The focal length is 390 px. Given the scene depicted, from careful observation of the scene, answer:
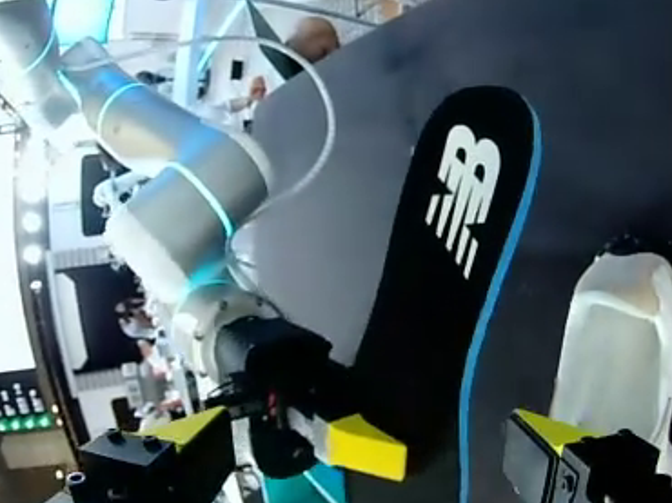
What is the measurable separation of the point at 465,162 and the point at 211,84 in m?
4.783

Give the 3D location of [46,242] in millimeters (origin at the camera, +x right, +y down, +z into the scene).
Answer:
(-5014, -227, 5245)

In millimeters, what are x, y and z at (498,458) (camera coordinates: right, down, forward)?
(183, 238, 366)

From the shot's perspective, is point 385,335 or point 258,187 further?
point 258,187

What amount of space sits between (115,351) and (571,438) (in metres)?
7.356

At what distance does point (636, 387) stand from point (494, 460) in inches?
8.66

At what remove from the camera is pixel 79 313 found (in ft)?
18.443

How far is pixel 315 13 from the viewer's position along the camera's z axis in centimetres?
132.9

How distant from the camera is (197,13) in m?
1.691

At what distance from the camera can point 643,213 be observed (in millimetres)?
232

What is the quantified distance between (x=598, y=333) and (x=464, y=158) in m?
0.180

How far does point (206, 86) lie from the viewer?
440.4cm

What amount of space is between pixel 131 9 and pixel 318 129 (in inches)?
155.55

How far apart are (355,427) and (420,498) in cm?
4.8

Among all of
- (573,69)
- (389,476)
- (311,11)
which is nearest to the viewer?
(389,476)

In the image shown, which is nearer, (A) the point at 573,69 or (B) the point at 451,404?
(B) the point at 451,404

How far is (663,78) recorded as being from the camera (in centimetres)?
19.7

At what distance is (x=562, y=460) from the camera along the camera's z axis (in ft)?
0.200

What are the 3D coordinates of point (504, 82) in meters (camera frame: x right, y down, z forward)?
(0.166, -0.174, 0.337)

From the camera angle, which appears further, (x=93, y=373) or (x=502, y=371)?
(x=93, y=373)

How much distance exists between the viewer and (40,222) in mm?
5176

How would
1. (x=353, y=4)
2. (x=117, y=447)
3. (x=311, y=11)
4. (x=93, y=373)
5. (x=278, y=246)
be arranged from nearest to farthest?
1. (x=117, y=447)
2. (x=278, y=246)
3. (x=311, y=11)
4. (x=353, y=4)
5. (x=93, y=373)

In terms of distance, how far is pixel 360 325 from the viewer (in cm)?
59.2
